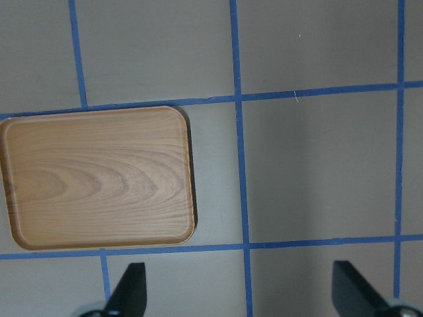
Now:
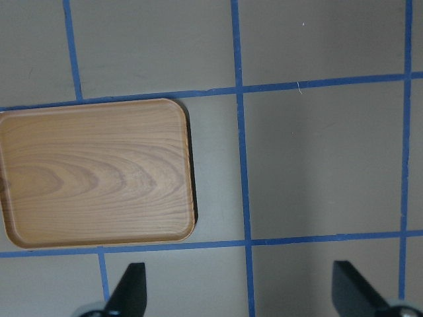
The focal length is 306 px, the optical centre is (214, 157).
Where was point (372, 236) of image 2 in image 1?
[367, 240]
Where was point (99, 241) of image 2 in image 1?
[101, 244]
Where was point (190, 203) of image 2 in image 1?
[190, 207]
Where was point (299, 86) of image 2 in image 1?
[296, 95]
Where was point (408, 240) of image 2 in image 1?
[402, 245]
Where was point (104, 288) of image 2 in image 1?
[105, 290]
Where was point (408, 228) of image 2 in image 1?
[402, 233]
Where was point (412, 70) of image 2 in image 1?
[405, 80]
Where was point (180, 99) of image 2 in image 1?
[181, 106]
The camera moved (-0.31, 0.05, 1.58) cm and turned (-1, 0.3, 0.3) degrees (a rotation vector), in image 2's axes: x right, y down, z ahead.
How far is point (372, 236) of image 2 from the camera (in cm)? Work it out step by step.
Same point in image 1: (367, 240)
Lens distortion: small
Without the rotation = (367, 240) rotated by (1, -0.3, -0.3) degrees = (365, 233)
Shift in x = 365 - 372 = -7 px, too small to triangulate
Estimated depth: about 47.9 cm
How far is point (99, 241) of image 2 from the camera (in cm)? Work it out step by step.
Same point in image 1: (101, 244)
Lens distortion: small
Without the rotation = (101, 244) rotated by (1, -0.3, -0.3) degrees = (100, 239)
Shift in y = 239 - 241 = -2 px, too small to triangulate
Estimated depth: about 50.0 cm
